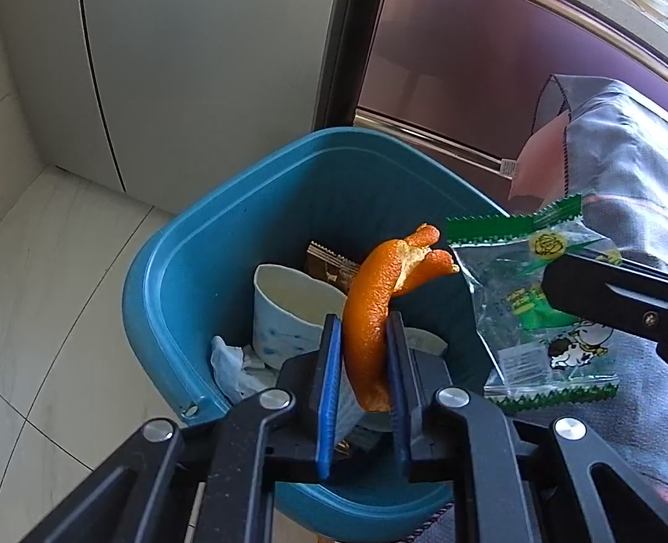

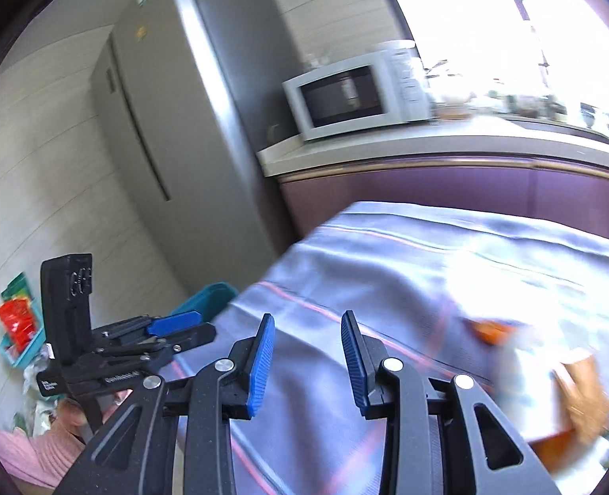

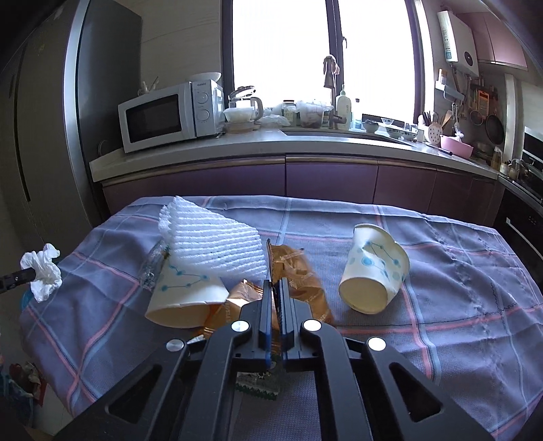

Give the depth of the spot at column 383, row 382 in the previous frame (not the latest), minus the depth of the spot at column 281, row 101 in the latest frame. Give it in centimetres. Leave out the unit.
-98.9
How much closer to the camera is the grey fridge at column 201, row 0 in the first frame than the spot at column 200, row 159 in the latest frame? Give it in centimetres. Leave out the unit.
15.7
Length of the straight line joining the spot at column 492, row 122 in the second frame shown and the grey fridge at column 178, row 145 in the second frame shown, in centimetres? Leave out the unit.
102.5
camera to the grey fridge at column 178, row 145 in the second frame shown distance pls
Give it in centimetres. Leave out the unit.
71.1
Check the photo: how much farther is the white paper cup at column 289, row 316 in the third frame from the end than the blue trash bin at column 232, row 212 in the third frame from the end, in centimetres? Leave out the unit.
5.3
